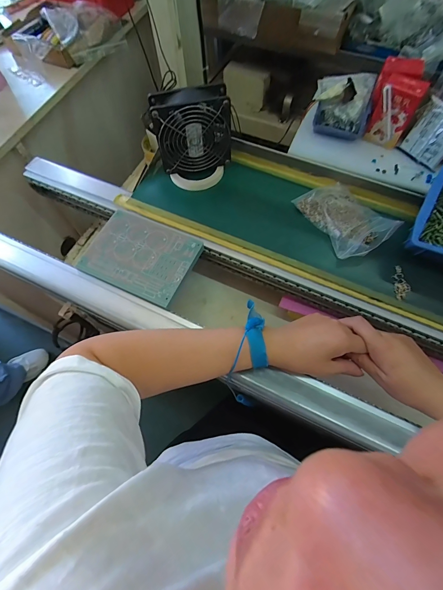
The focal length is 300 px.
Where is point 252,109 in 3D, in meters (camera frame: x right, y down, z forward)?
(0.090, -0.534, 0.870)

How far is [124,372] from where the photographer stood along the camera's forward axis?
0.357 meters

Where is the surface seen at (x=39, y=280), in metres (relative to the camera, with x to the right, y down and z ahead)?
(-0.288, -0.023, 0.479)

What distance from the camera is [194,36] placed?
0.688m

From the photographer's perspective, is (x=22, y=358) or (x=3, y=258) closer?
(x=3, y=258)

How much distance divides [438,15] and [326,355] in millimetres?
999

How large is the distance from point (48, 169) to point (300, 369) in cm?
59.0

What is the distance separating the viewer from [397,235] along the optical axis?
1.563ft

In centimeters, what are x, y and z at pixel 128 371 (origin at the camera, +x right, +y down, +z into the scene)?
(-11.0, 9.1, 35.8)

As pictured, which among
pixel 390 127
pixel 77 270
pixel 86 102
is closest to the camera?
pixel 77 270

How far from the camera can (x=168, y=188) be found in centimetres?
57.9

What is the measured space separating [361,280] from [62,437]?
42.1 cm

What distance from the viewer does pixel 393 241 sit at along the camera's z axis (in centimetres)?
47.5

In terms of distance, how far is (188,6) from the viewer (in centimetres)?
63.7

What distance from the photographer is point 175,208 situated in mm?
596

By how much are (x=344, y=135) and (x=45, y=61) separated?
69.2 centimetres

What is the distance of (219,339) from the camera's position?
0.372 meters

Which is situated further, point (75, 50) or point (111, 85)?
point (111, 85)

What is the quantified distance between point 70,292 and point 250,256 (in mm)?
286

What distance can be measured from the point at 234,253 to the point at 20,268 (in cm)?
34.7

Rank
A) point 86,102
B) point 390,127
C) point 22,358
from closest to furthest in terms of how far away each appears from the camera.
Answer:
point 390,127, point 86,102, point 22,358

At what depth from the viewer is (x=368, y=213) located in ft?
1.617
